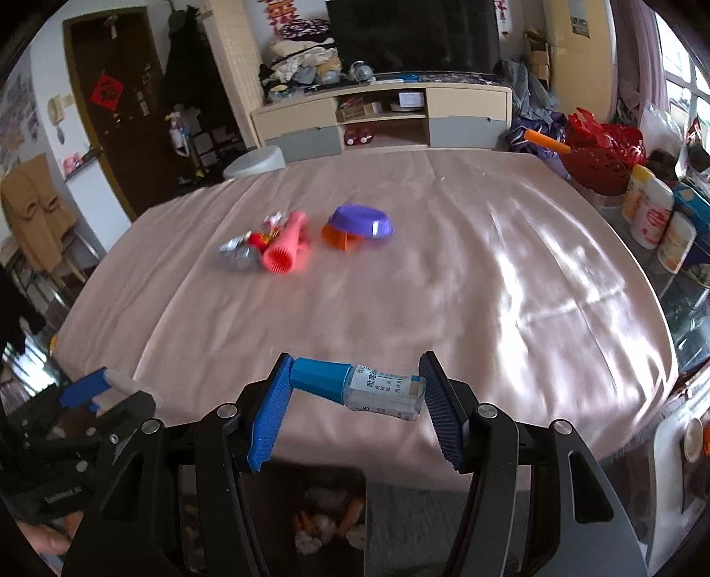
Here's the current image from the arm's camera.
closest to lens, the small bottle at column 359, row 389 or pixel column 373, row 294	The small bottle at column 359, row 389.
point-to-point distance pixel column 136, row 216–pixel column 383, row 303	80 inches.
